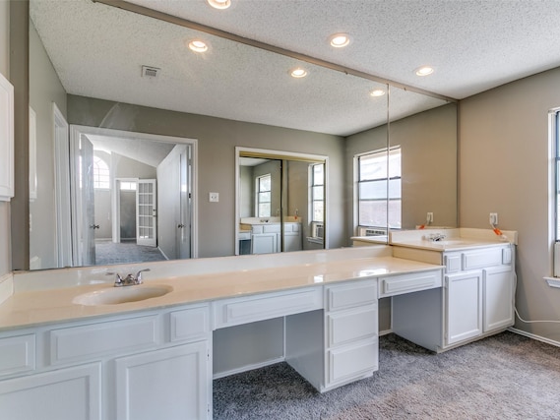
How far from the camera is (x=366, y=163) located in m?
3.11

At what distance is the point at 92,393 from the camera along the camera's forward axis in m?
1.26

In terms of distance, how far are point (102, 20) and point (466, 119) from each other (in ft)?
11.7

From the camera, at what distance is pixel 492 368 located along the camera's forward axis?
222 centimetres

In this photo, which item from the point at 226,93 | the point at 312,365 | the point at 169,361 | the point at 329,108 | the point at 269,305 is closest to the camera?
the point at 169,361

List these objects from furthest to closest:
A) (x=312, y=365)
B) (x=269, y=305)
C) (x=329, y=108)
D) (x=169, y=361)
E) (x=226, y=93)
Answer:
(x=329, y=108), (x=226, y=93), (x=312, y=365), (x=269, y=305), (x=169, y=361)

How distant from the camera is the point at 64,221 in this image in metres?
1.83

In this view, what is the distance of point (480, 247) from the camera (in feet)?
8.53

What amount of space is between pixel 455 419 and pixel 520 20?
2571 mm

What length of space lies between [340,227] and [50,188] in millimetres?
2344

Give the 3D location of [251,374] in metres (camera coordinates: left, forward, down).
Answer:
(0.22, 2.17, 1.25)

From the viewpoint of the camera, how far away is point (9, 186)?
1434 millimetres

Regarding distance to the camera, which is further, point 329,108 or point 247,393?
point 329,108

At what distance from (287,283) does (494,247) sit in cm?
220

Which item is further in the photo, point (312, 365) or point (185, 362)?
point (312, 365)

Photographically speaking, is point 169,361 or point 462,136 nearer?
point 169,361

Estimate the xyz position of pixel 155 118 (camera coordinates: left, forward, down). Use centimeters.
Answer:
(93, 215, -69)

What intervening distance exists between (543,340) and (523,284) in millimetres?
511

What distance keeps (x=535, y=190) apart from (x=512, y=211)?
0.94 ft

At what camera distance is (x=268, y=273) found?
207 centimetres

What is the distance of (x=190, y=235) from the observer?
226 cm

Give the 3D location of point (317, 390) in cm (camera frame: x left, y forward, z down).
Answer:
(-26, 196, 124)

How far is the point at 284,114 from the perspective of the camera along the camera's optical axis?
2736mm
